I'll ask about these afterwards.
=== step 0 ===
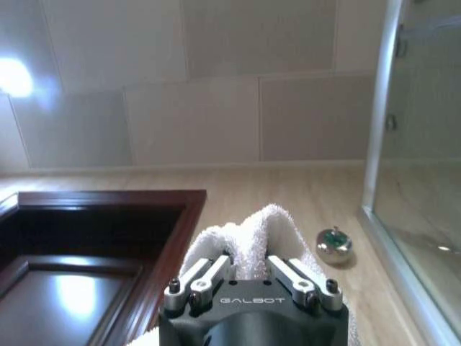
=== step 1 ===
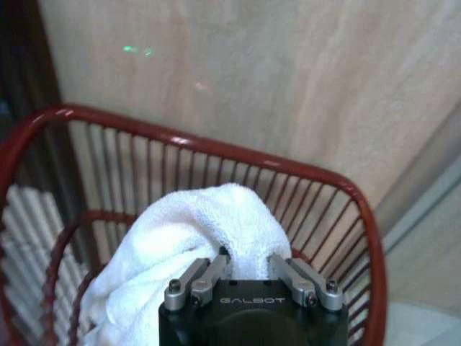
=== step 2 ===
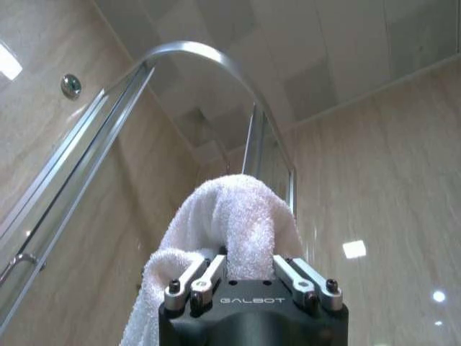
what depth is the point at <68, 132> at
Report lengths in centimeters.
The estimated depth of the point at <68, 132> from the camera is 115.7 centimeters.
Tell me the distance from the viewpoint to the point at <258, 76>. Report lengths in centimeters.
From the look of it, the point at <258, 76> is 146.5 centimeters from the camera.
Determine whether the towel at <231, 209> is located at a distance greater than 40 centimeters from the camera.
no
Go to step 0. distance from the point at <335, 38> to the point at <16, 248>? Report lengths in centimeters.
A straight line from the point at <335, 38> to the point at <16, 248> would be 133.0 centimeters long.
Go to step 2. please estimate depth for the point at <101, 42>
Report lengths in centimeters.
From where the picture was taken, the point at <101, 42> is about 141.9 centimeters away.
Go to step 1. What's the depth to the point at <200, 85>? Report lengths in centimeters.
From the lens, the point at <200, 85> is about 28.8 centimeters away.
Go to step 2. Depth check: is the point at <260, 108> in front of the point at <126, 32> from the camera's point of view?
yes
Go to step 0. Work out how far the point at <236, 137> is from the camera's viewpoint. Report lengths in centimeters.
Measured from the camera, the point at <236, 137> is 101.9 centimeters away.
